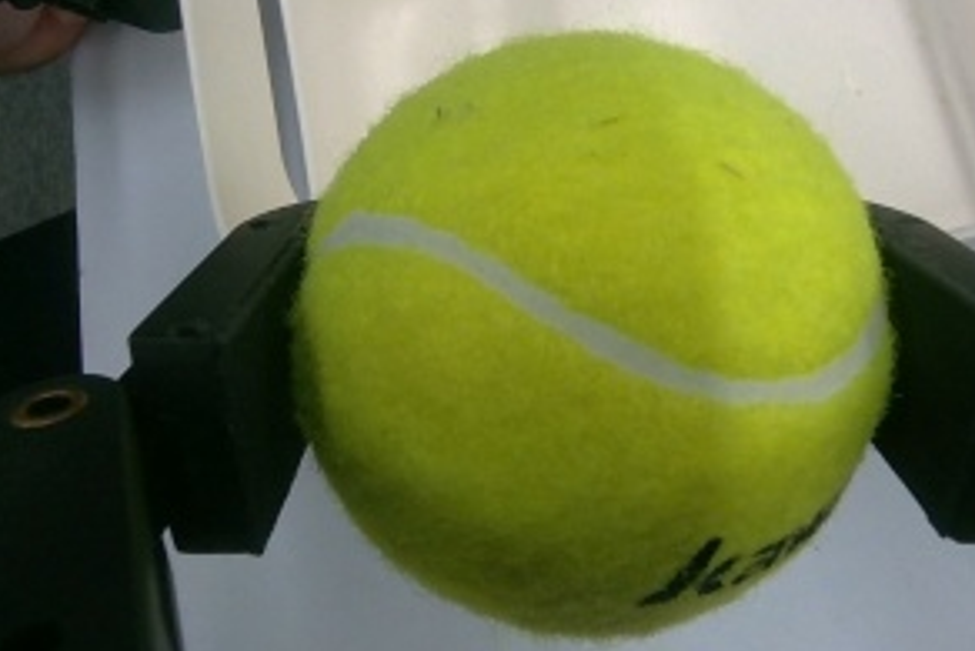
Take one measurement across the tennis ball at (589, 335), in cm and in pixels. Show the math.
True size ≈ 6.6 cm
Endpoints: (295, 335), (886, 335)
Size in pixels = 886 - 295 = 591 px
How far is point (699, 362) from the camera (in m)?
0.067
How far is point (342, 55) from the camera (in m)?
0.268
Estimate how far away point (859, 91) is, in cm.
28.1
